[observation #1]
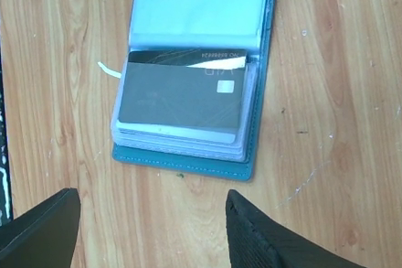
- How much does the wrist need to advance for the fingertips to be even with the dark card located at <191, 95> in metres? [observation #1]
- 0.117 meters
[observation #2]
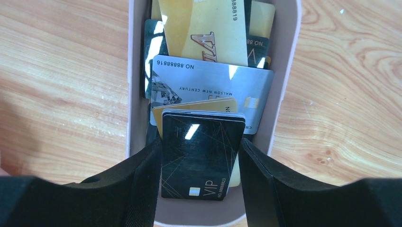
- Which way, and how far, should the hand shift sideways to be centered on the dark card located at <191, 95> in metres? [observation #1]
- right 0.024 meters
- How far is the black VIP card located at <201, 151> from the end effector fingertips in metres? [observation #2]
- 0.008 meters
